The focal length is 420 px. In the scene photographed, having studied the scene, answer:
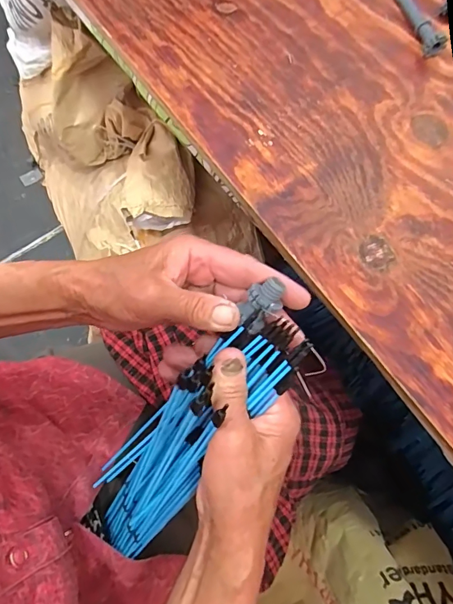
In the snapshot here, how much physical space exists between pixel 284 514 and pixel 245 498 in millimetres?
261

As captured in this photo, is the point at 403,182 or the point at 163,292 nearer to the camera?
the point at 163,292

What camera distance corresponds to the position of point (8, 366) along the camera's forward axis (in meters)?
0.486

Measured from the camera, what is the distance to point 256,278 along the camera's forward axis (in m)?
0.281

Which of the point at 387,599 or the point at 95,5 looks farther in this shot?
the point at 387,599

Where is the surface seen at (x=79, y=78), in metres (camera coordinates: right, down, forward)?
(-0.248, -0.377, 0.712)

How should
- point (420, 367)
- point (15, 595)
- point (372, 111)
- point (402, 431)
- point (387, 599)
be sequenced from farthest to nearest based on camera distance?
point (402, 431), point (387, 599), point (372, 111), point (420, 367), point (15, 595)

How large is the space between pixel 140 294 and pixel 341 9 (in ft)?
1.307

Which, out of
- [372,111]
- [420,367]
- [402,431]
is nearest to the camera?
[420,367]

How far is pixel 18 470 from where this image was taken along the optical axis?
1.028ft

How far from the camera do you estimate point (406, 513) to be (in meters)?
0.823

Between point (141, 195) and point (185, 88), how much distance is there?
272 millimetres

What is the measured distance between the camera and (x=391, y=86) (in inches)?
16.47

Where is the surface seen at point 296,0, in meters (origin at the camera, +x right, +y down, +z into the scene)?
(0.074, -0.324, 0.460)

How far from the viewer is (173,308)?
265 mm

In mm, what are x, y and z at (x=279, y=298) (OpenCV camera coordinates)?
(33, -2, 269)

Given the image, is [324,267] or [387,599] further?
[387,599]

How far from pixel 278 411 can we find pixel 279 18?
16.06 inches

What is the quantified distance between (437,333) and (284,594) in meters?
0.693

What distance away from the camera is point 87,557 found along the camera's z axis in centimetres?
36.8

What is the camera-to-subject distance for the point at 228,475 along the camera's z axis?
0.250 m

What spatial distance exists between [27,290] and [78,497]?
0.687ft

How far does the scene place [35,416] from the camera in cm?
43.3
